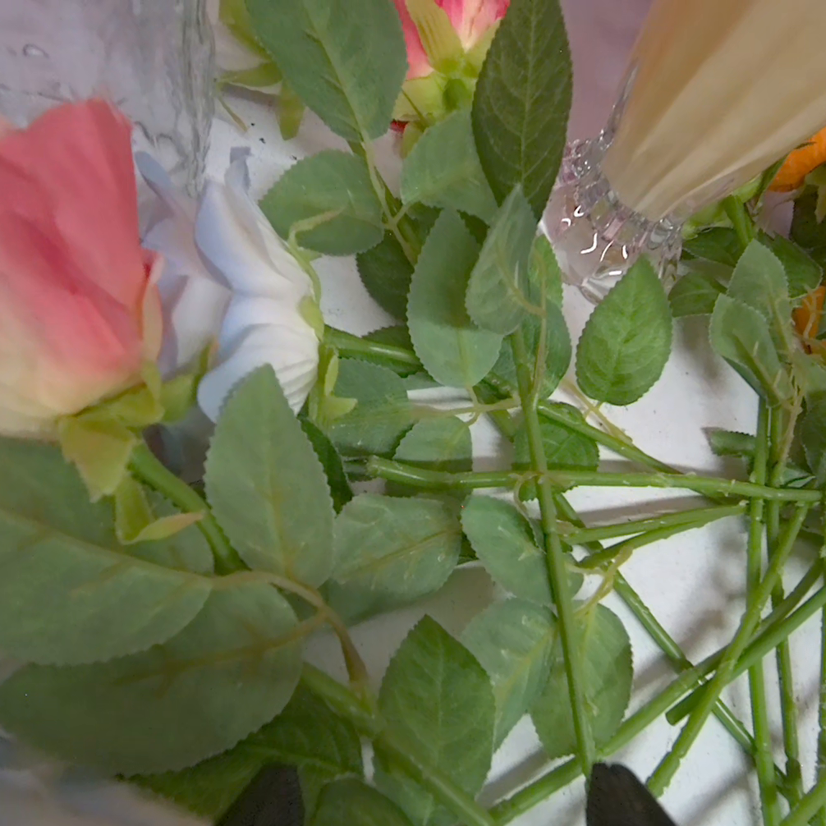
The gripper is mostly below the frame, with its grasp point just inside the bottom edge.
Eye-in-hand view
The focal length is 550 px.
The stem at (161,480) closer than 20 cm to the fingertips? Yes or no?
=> yes
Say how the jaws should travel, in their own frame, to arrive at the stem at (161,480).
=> 5.6 cm left; 3.9 cm up; 3.7 cm forward
